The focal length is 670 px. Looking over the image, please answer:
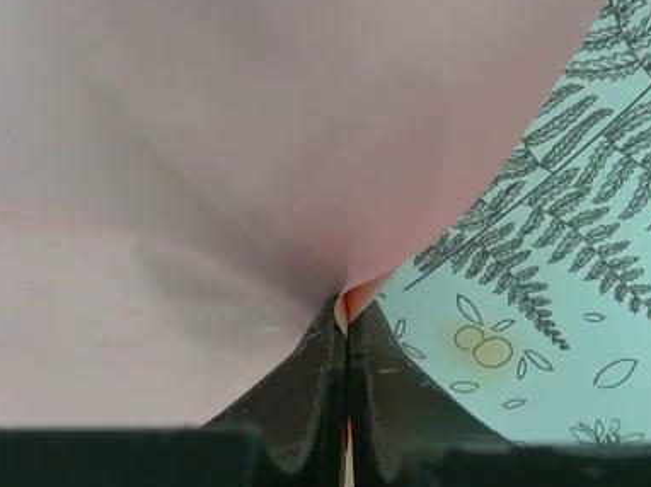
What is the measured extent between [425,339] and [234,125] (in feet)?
0.211

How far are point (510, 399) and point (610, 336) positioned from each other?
2.8cm

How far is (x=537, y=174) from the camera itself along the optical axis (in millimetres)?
130

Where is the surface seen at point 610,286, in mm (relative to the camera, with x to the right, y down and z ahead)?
(60, 9, 136)

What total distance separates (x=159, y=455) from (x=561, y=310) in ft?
0.404

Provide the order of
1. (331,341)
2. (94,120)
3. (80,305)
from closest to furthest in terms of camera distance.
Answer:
(331,341) < (94,120) < (80,305)

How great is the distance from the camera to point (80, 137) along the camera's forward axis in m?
0.141

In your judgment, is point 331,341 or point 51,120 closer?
point 331,341

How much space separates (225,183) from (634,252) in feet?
0.281

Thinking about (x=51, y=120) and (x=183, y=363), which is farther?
(x=183, y=363)

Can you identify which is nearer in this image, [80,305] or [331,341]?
[331,341]

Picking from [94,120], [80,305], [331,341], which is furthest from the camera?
[80,305]

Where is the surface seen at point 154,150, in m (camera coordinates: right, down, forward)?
(-0.036, -0.020, 0.142)

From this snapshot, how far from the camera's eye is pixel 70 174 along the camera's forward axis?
14.5cm

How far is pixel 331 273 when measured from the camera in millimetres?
150

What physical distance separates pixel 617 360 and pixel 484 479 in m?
0.125

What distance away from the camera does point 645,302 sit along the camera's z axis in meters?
0.136

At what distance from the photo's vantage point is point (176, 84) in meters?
0.135

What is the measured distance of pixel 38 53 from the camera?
0.437ft

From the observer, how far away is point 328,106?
5.20 inches

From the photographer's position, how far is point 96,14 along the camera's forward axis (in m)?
0.129

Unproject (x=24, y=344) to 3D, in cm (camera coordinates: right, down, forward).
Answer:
(-7.3, 2.5, 16.7)
